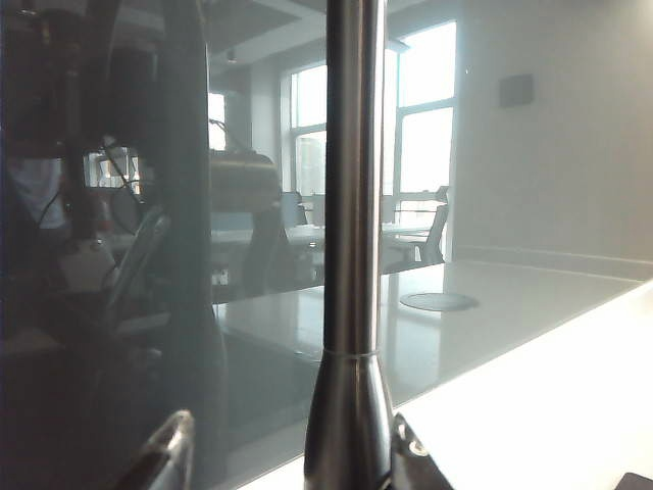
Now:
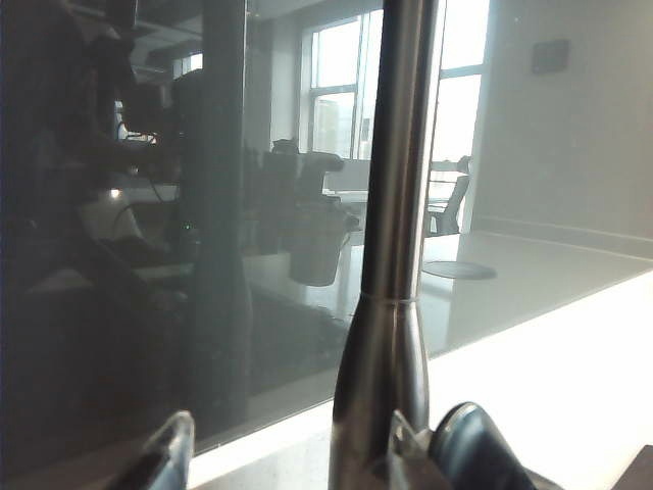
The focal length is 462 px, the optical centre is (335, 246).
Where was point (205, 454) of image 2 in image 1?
out of view
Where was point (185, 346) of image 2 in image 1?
[157, 409]
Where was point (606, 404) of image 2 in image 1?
[588, 432]
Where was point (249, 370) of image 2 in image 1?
[224, 426]
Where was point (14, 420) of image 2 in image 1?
out of view
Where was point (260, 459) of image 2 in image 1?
out of view
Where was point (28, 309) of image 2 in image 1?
out of view
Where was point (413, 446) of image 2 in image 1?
on the gripper
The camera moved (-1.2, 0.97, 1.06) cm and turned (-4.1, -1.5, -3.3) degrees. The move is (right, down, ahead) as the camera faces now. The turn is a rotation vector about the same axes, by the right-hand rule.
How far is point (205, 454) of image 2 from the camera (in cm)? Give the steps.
Match in image 1: out of view, so can't triangulate
Depth: about 22.0 cm
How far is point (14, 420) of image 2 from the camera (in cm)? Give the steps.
Match in image 1: out of view, so can't triangulate
Depth: about 17.5 cm
